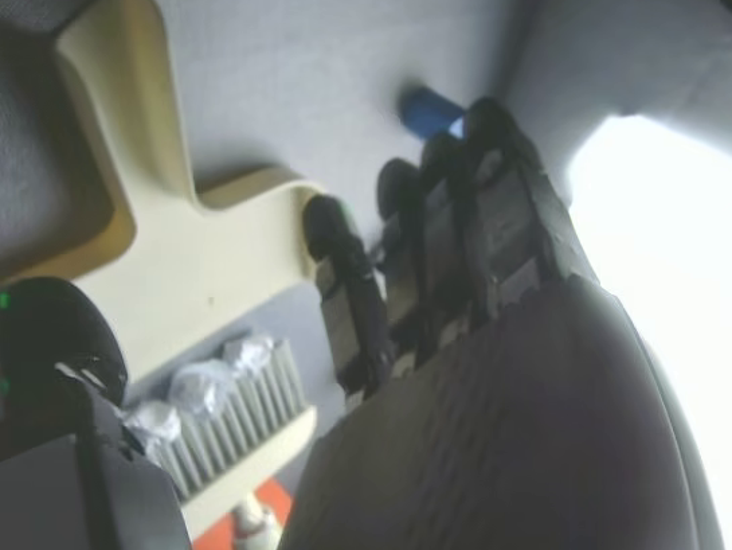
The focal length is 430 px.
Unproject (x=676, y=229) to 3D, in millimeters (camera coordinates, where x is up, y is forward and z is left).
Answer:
(34, 301, -226)

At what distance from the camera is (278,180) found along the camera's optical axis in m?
0.204

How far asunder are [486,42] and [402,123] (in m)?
0.084

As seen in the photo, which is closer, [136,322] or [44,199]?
[44,199]

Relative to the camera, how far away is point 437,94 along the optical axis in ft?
0.881

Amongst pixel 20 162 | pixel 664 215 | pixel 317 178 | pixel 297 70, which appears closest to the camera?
pixel 20 162

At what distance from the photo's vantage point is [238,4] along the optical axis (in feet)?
0.528

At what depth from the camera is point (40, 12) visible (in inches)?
4.86

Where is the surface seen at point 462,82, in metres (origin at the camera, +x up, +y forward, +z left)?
(0.131, 0.296, -0.066)

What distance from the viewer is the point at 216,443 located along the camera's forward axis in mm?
292

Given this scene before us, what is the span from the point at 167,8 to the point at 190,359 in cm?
17.8

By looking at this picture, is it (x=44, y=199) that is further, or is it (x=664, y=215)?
(x=664, y=215)

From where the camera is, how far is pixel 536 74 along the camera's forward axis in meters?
0.324

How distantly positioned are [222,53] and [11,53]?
0.212ft

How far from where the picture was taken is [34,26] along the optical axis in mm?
124

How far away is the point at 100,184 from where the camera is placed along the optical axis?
0.162m

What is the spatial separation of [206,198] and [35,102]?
0.214 feet

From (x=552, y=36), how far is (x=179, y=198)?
0.909 ft

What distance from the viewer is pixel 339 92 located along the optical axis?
0.221 metres

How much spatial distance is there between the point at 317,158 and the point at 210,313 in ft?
0.335

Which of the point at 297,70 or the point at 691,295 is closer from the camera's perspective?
the point at 297,70

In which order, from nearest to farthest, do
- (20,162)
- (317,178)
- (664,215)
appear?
(20,162) < (317,178) < (664,215)

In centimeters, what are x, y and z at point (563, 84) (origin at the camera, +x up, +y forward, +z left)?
(13.8, 30.8, -14.3)
